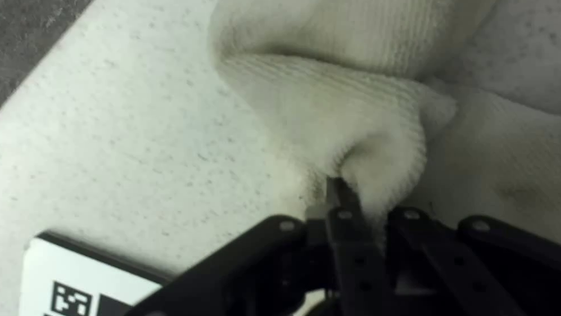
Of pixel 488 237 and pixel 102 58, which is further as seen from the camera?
pixel 102 58

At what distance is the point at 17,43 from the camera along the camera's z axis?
106.3 cm

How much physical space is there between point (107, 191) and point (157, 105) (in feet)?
0.185

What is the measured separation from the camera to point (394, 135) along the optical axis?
13.7cm

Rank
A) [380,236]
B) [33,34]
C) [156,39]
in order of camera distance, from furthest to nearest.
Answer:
[33,34], [156,39], [380,236]

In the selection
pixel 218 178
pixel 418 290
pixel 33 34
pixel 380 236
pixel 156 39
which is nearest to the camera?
pixel 418 290

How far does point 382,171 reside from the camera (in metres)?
0.140

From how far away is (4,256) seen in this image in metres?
0.234

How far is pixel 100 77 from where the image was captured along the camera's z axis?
18.2 centimetres

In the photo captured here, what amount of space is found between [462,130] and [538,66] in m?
0.041

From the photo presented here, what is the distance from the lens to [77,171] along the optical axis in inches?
8.05

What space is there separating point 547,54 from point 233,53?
121mm

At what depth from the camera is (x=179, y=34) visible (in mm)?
170

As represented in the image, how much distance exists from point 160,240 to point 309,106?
116mm

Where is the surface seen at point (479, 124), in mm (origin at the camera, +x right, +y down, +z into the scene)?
(76, -13, 159)

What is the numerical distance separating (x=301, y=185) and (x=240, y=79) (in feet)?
0.160

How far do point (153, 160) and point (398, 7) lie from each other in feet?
0.418

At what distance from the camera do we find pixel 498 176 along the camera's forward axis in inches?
6.31

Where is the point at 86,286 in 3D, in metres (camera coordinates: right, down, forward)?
(-0.107, 0.071, 0.230)

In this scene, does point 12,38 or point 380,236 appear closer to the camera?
point 380,236

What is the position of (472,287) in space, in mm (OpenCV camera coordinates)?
(41, 28, 90)

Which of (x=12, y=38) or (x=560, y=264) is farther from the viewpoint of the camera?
(x=12, y=38)

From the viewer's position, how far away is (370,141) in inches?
5.62
